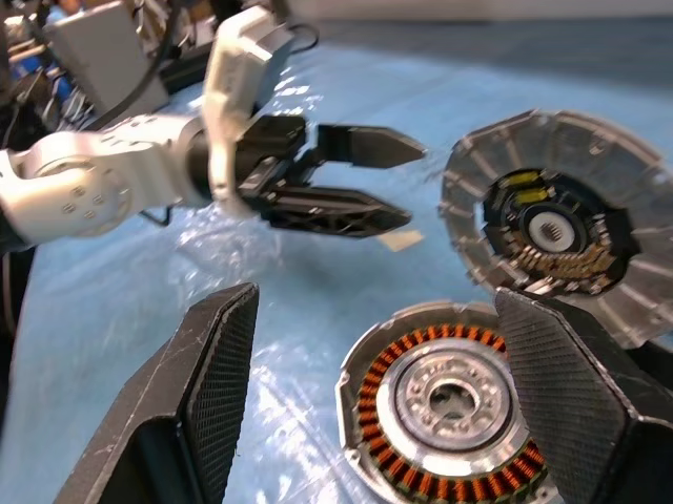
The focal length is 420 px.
The actual distance between the spot at pixel (483, 204) and the spot at pixel (205, 396) is close to 5.0 in.
The spot at pixel (251, 21) lies at roughly 8.0 in from the camera.
The spot at pixel (210, 403) has a depth from the camera of 2.7 in.
In camera coordinates, the spot at pixel (68, 23) has a depth of 23.6 in.
